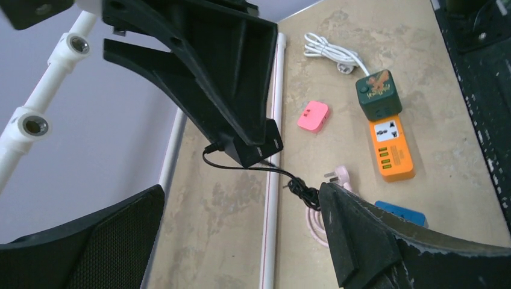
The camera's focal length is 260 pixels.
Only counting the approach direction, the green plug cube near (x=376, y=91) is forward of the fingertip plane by 26 centimetres.
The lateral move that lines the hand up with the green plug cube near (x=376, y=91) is 19 centimetres to the right.
